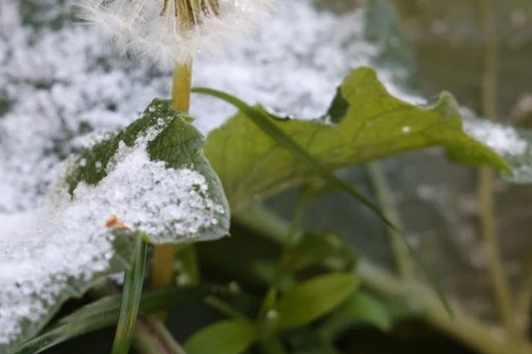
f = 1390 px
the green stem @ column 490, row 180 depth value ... 0.336 m
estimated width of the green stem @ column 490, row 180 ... 0.004 m
